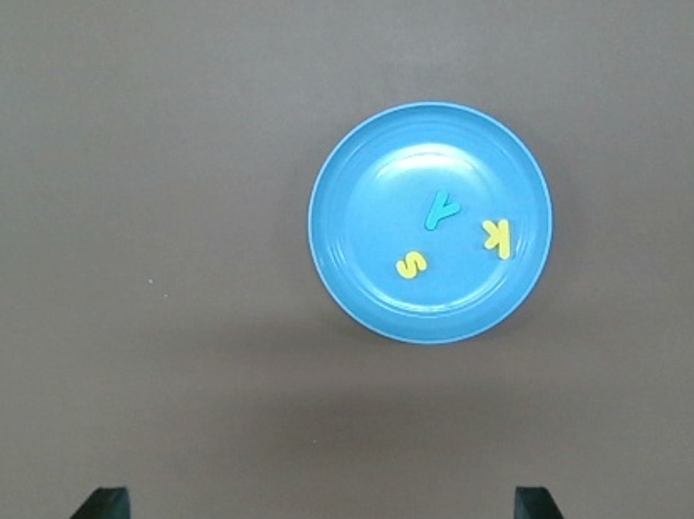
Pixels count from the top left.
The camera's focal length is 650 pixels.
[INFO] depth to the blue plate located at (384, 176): 54.0cm
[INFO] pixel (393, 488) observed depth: 58.2cm
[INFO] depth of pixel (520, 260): 53.3cm
